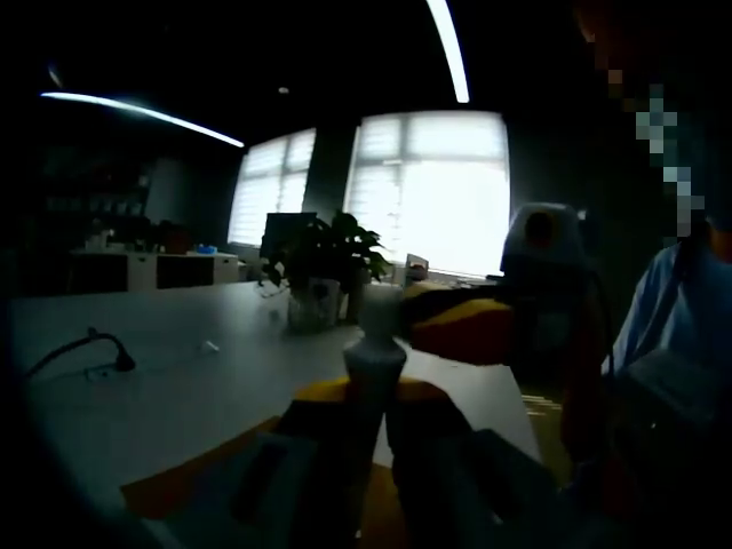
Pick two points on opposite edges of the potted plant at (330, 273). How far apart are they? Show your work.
Physical size ≈ 33.6 cm
Endpoints: (308, 226), (352, 318)
Size in the image = √((352 − 308)² + (318 − 226)²) = 102 px
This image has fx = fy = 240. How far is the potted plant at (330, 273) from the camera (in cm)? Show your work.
Distance from the camera = focal length × physical size / size in the image = 240 × 33.6 / 102 = 79.1 cm
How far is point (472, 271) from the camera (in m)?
2.155
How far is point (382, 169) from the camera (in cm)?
250.1
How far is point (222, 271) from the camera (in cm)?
255.8
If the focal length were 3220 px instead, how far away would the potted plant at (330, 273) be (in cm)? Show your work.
Distance from the camera = focal length × physical size / size in the image = 3220 × 33.6 / 102 = 1060.7 cm
